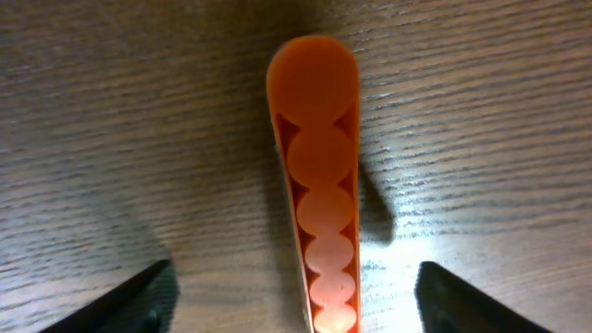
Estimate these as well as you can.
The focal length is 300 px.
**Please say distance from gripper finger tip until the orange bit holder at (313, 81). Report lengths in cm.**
Roughly 6.3 cm.

